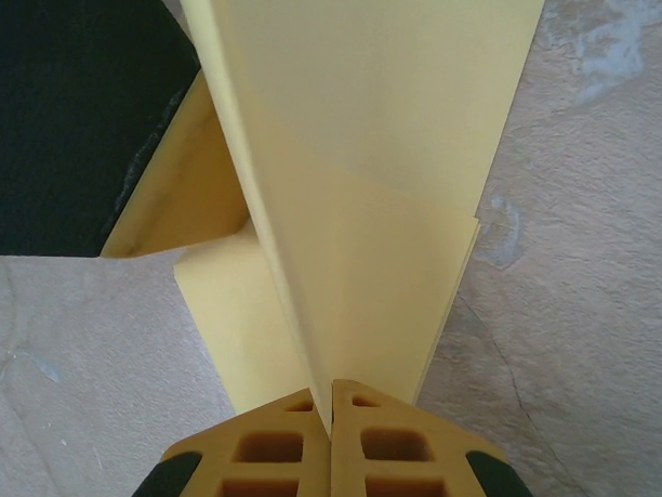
- At what distance from the camera does point (616, 321) appear?
A. 54 mm
B. 24 mm
C. 81 mm
D. 36 mm
- C
- Compared with point (420, 245), is point (138, 240) farther from the camera?
A. No
B. Yes
- A
- Camera-to-point (486, 387) range?
A. 87 mm
B. 45 mm
C. 23 mm
- A
